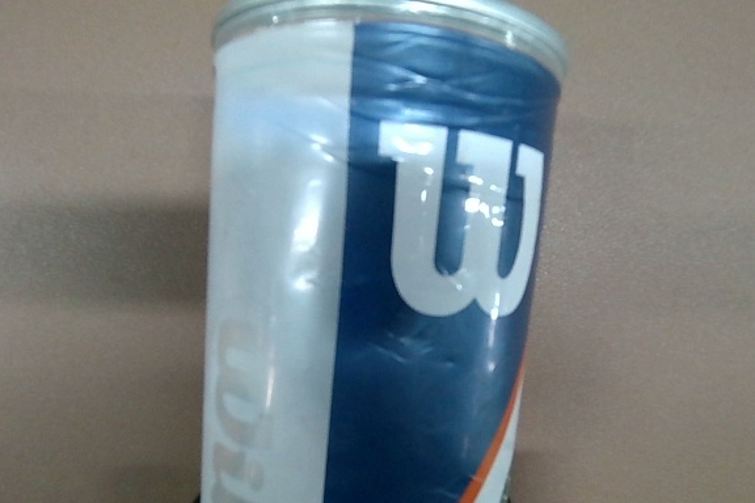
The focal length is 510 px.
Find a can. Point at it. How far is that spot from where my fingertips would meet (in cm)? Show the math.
Where the fingertips would meet: pixel (353, 500), depth ≈ 16.4 cm
Can: pixel (382, 140), depth ≈ 8.4 cm
Forward = object depth − fingertip depth = 8.4 − 16.4 = -8.0 cm
Right of the fingertips ≈ 1.0 cm
Down from the fingertips ≈ -8.9 cm
Straight-line distance = √(forward² + right² + down²) = √((-8.0)² + 1.0² + (-8.9)²) = 12.0 cm
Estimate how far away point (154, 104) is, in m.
0.140
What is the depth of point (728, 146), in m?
0.149
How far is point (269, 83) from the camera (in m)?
0.087
